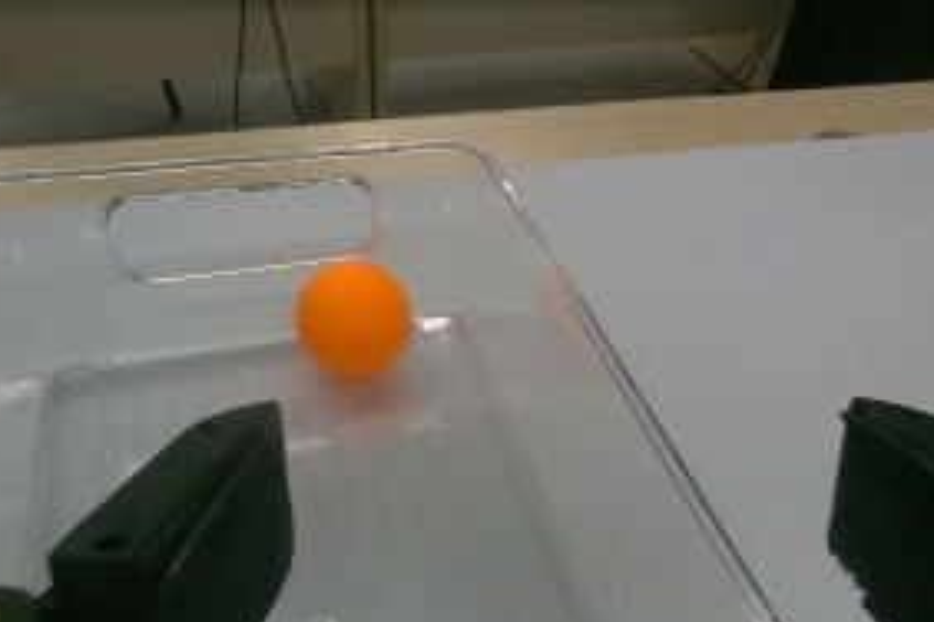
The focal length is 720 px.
The orange ping-pong ball located at 356,306 — how wide is it in reality (cm)?
Answer:
3.7 cm
